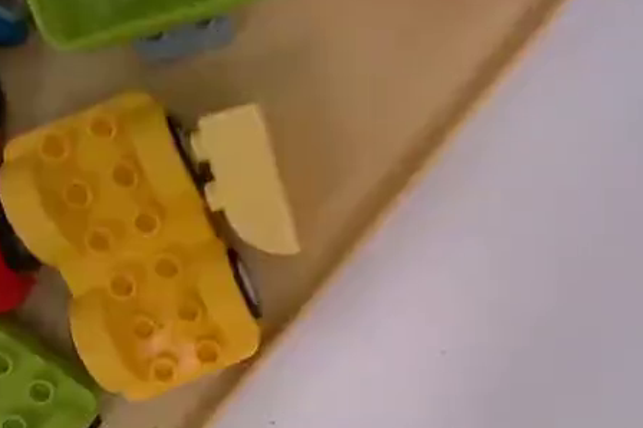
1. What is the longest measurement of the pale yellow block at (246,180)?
I'd say 46 millimetres.
